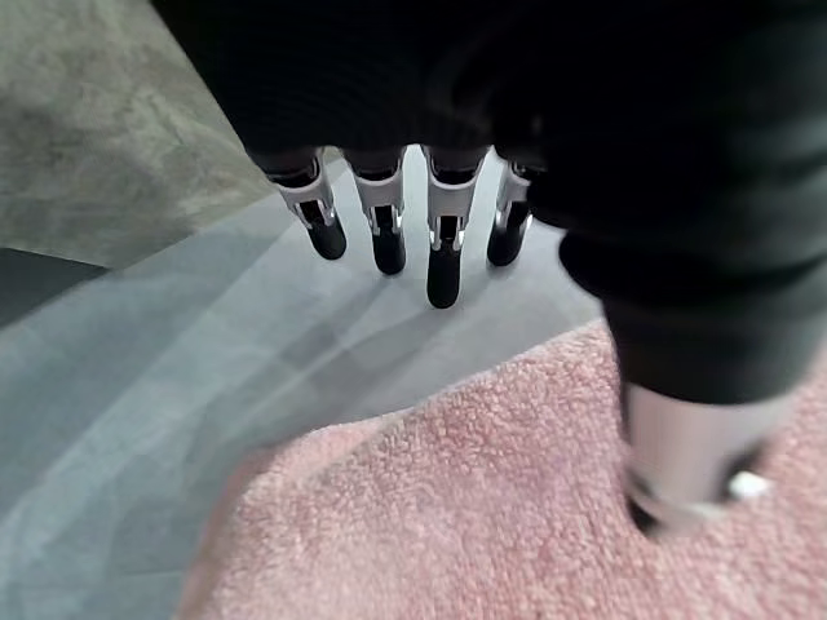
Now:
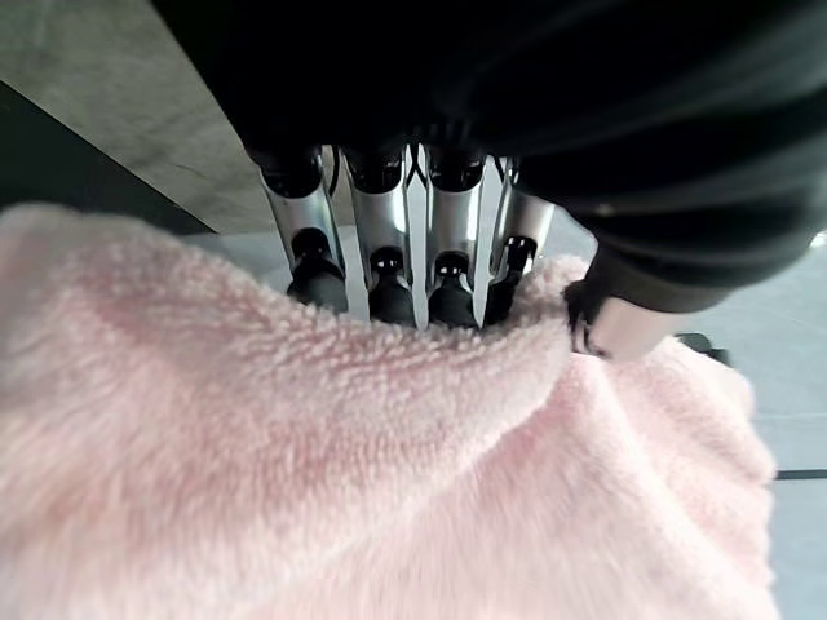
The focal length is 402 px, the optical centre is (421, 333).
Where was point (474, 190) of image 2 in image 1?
moved
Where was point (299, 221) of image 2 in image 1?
moved
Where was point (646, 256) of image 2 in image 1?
on the gripper
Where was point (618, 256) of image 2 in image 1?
on the gripper
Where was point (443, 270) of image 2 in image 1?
moved
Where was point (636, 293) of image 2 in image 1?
on the gripper
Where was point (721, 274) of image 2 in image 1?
on the gripper
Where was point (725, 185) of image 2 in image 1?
on the gripper
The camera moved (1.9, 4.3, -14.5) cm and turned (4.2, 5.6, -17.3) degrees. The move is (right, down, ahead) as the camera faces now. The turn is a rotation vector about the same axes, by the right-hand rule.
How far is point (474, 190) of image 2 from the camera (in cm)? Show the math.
Match in image 1: it moved, so can't triangulate
Depth ≈ 13.9 cm
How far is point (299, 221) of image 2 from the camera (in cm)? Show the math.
Match in image 1: it moved, so can't triangulate
Depth ≈ 13.6 cm
